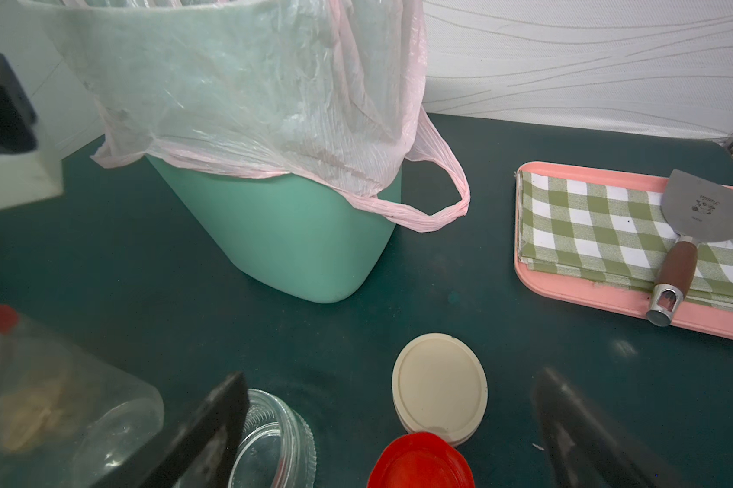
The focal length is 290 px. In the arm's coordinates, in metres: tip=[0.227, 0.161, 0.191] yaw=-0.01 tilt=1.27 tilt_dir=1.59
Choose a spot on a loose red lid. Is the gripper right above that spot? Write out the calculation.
Loose red lid: pixel (420, 463)
Spot straight below the gripper: (405, 475)
Error right in the picture ≈ 0.011 m
Error up in the picture ≈ 0.006 m
Picture right, in the arm's axes = (cos(yaw), sin(yaw)) = (cos(-0.01), sin(-0.01)) = (1.000, -0.010)
Picture up, in the arm's axes = (-sin(yaw), cos(yaw)) = (0.010, 1.000)
Move = error right × picture right + error up × picture up = 0.011 × (1.000, -0.010) + 0.006 × (0.010, 1.000) = (0.011, 0.006) m
New position = tip + move = (0.227, 0.161) + (0.011, 0.006) = (0.238, 0.167) m
Distance to move = √(0.011² + 0.006²) = 0.013 m
Lined up (within 0.02 m)? 0.013 < 0.02, so yes
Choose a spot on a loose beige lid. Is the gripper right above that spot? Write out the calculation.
Loose beige lid: pixel (439, 387)
Spot straight below the gripper: (405, 475)
Error right in the picture ≈ 0.030 m
Error up in the picture ≈ 0.055 m
Picture right, in the arm's axes = (cos(yaw), sin(yaw)) = (cos(-0.01), sin(-0.01)) = (1.000, -0.010)
Picture up, in the arm's axes = (-sin(yaw), cos(yaw)) = (0.010, 1.000)
Move = error right × picture right + error up × picture up = 0.030 × (1.000, -0.010) + 0.055 × (0.010, 1.000) = (0.031, 0.055) m
New position = tip + move = (0.227, 0.161) + (0.031, 0.055) = (0.258, 0.216) m
Distance to move = √(0.031² + 0.055²) = 0.063 m
Lined up (within 0.02 m)? 0.063 ≥ 0.02, so no
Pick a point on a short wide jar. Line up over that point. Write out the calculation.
Short wide jar: pixel (273, 444)
Spot straight below the gripper: (405, 475)
Error right in the picture ≈ -0.108 m
Error up in the picture ≈ 0.020 m
Picture right, in the arm's axes = (cos(yaw), sin(yaw)) = (cos(-0.01), sin(-0.01)) = (1.000, -0.010)
Picture up, in the arm's axes = (-sin(yaw), cos(yaw)) = (0.010, 1.000)
Move = error right × picture right + error up × picture up = -0.108 × (1.000, -0.010) + 0.020 × (0.010, 1.000) = (-0.108, 0.021) m
New position = tip + move = (0.227, 0.161) + (-0.108, 0.021) = (0.119, 0.182) m
Distance to move = √((-0.108)² + 0.021²) = 0.110 m
Lined up to begin with (within 0.02 m)? 0.110 ≥ 0.02, so no
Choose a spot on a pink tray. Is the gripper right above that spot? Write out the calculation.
Pink tray: pixel (545, 283)
Spot straight below the gripper: (405, 475)
Error right in the picture ≈ 0.157 m
Error up in the picture ≈ 0.157 m
Picture right, in the arm's axes = (cos(yaw), sin(yaw)) = (cos(-0.01), sin(-0.01)) = (1.000, -0.010)
Picture up, in the arm's axes = (-sin(yaw), cos(yaw)) = (0.010, 1.000)
Move = error right × picture right + error up × picture up = 0.157 × (1.000, -0.010) + 0.157 × (0.010, 1.000) = (0.159, 0.155) m
New position = tip + move = (0.227, 0.161) + (0.159, 0.155) = (0.386, 0.316) m
Distance to move = √(0.159² + 0.155²) = 0.222 m
Lined up (within 0.02 m)? 0.222 ≥ 0.02, so no
